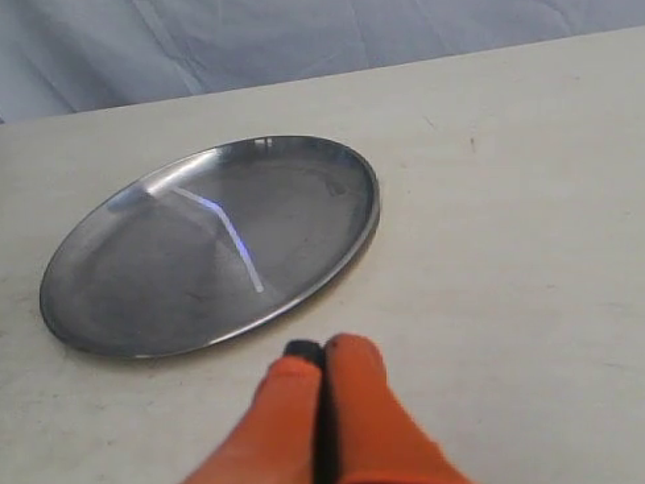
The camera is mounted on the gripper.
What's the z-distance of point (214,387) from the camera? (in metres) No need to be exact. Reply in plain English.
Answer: Seen from the camera, point (214,387) lies at a depth of 0.38 metres.
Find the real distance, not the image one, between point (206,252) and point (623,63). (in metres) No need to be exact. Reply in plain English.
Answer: As the crow flies, point (206,252) to point (623,63) is 0.37 metres.
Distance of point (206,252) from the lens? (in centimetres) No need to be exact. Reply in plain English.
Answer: The range from the camera to point (206,252) is 48 centimetres.
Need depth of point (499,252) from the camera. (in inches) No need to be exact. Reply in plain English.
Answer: From the lens, point (499,252) is about 16 inches away.
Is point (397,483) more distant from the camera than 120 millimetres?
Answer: no
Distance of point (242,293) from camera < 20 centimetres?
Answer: no
